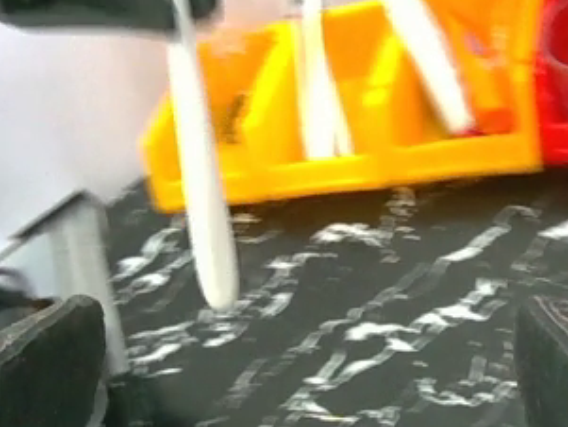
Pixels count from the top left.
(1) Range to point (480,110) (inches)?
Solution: That's 20.6 in.
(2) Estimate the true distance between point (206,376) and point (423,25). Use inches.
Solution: 12.9 in
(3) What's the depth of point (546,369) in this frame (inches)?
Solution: About 4.9 in from the camera.
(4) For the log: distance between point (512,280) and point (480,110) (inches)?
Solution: Roughly 4.8 in.
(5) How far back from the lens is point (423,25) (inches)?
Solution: Point (423,25) sits about 23.3 in away.
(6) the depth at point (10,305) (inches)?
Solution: Somewhere near 21.5 in.
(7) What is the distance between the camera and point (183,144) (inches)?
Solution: Approximately 9.7 in.
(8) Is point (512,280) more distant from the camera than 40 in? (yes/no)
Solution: No
